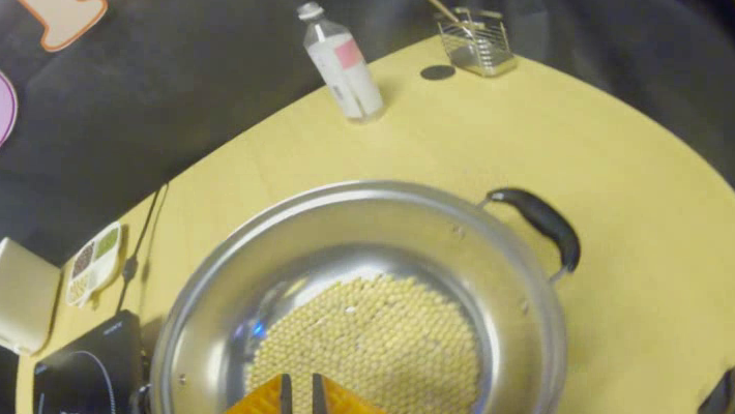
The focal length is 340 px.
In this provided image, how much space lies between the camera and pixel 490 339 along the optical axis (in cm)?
18.9

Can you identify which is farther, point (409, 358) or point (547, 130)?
point (547, 130)

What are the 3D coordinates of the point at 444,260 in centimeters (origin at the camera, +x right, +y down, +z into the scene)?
(5.5, 4.0, 22.5)

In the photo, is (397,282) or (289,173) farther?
(289,173)

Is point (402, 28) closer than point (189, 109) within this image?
No

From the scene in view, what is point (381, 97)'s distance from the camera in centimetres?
42.3

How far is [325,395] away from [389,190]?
15.3 cm

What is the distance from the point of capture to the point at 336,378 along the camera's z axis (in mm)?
209

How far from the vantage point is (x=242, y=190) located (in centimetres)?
41.7

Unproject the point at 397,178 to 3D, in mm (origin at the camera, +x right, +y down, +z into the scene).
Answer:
(32, -34, 348)

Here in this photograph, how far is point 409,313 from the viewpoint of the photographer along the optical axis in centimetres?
22.8

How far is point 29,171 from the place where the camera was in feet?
1.11

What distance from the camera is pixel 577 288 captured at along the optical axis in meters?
0.21

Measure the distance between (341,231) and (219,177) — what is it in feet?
0.98

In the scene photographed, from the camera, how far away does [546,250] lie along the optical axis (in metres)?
0.24

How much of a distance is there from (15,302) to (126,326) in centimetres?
32.6

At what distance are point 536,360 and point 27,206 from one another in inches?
29.20

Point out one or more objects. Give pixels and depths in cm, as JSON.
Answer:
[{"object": "pot", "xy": [356, 243], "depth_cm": 25.5}]
